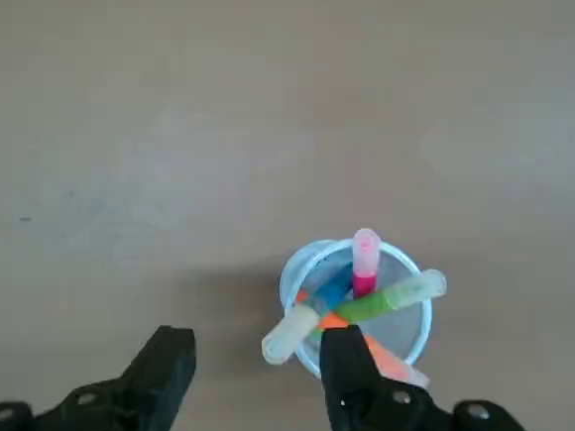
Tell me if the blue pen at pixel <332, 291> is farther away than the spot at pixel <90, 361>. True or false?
False

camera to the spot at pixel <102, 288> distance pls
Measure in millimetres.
It's about 304mm away.

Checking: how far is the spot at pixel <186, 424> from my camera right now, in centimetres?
Approximately 30.8cm.

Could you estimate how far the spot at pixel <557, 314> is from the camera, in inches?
Looks like 13.7in.

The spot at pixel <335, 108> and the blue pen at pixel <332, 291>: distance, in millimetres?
roughly 164mm

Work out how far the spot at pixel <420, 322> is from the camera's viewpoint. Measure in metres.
About 0.234m from the camera.

